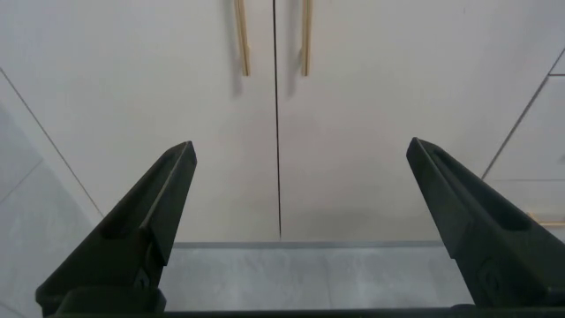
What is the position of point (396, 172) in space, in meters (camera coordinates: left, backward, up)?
(-0.230, -0.563, -0.020)

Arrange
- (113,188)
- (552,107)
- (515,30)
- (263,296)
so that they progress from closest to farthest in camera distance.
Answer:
(515,30) → (552,107) → (113,188) → (263,296)

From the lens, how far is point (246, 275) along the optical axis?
782mm

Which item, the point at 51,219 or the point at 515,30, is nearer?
the point at 515,30

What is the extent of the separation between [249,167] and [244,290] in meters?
0.39

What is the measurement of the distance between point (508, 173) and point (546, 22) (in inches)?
12.09

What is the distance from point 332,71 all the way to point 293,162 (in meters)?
0.19

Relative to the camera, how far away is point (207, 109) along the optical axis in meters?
0.46

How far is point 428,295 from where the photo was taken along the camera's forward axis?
0.73 metres

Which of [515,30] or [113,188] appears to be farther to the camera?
[113,188]

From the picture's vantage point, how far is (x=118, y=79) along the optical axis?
0.42m

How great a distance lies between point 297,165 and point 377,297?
0.45 m

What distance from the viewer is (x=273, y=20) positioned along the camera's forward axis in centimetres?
36.9

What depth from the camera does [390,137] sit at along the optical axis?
1.650 ft

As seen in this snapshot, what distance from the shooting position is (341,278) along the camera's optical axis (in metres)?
0.77

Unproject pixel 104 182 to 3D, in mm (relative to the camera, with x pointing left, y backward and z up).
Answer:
(348, -561, -39)

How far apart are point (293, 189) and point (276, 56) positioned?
286mm

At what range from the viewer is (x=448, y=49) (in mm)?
396

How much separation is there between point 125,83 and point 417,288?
81.4cm

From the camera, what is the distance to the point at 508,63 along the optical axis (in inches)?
16.20

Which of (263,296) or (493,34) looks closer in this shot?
(493,34)

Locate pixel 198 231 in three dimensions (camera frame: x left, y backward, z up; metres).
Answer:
(0.200, -0.692, -0.167)

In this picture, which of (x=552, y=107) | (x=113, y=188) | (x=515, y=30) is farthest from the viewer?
(x=113, y=188)
